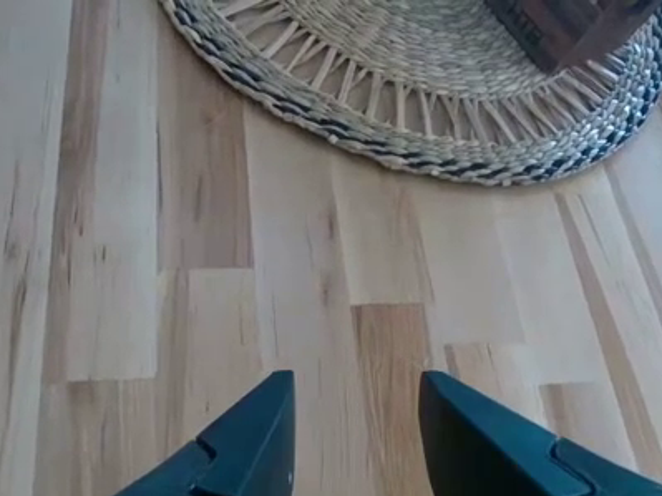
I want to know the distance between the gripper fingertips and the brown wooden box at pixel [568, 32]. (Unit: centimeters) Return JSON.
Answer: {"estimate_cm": 32}
